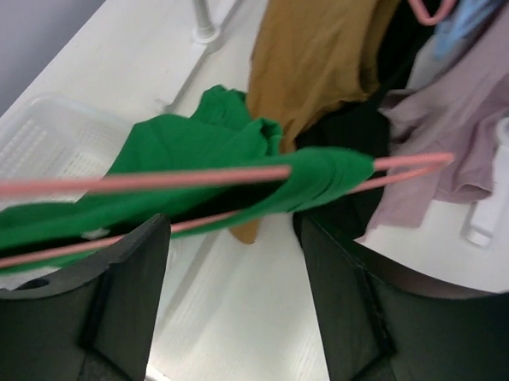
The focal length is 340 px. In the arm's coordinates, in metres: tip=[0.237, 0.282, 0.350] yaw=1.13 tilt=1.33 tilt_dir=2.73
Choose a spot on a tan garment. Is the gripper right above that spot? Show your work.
Tan garment: at (327, 18)
Where the gripper would land: (272, 304)
Error right in the picture ≈ 0.083 m
Error up in the picture ≈ 0.256 m
Picture right, in the arm's axes = (cos(yaw), sin(yaw)) = (cos(1.13), sin(1.13)) = (0.427, 0.904)
Picture up, in the arm's axes = (-sin(yaw), cos(yaw)) = (-0.904, 0.427)
Move = error right × picture right + error up × picture up = 0.083 × (0.427, 0.904) + 0.256 × (-0.904, 0.427) = (-0.196, 0.184) m
New position = tip + move = (0.237, 0.282) + (-0.196, 0.184) = (0.041, 0.466) m
Distance to move = √((-0.196)² + 0.184²) = 0.269 m
Lined up (within 0.02 m)? 0.269 ≥ 0.02, so no
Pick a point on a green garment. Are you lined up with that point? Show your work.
Green garment: at (222, 114)
Where the gripper would land: (272, 304)
Error right in the picture ≈ -0.060 m
Error up in the picture ≈ 0.277 m
Picture right, in the arm's axes = (cos(yaw), sin(yaw)) = (cos(1.13), sin(1.13)) = (0.427, 0.904)
Picture up, in the arm's axes = (-sin(yaw), cos(yaw)) = (-0.904, 0.427)
Move = error right × picture right + error up × picture up = -0.060 × (0.427, 0.904) + 0.277 × (-0.904, 0.427) = (-0.276, 0.064) m
New position = tip + move = (0.237, 0.282) + (-0.276, 0.064) = (-0.039, 0.346) m
Distance to move = √((-0.276)² + 0.064²) = 0.283 m
Lined up (within 0.02 m)? 0.283 ≥ 0.02, so no
